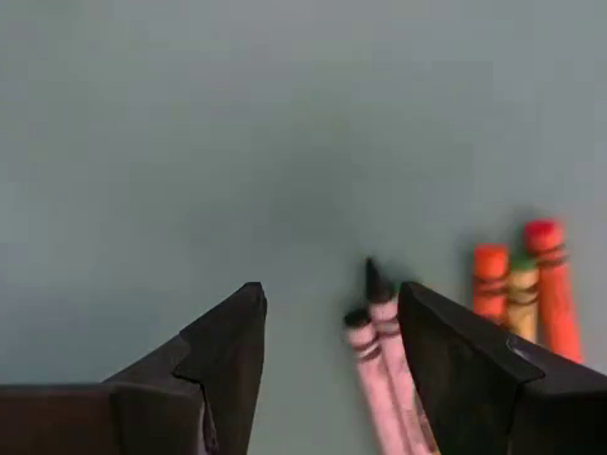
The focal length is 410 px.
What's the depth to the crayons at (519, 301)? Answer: 5.2 in
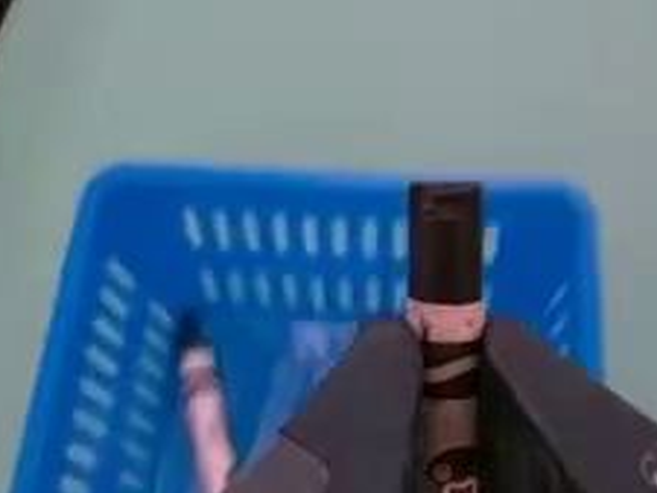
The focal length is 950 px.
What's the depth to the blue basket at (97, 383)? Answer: 8.5 in
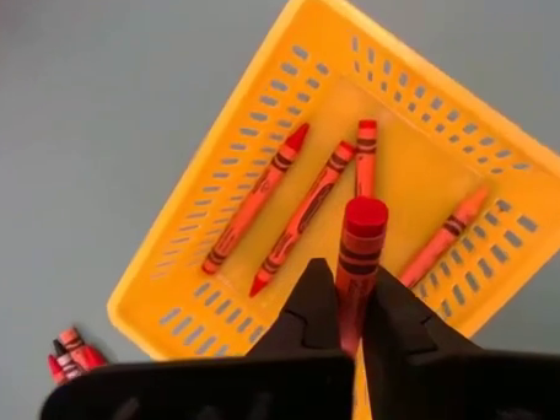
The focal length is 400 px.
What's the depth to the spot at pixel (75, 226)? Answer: 9.7 in
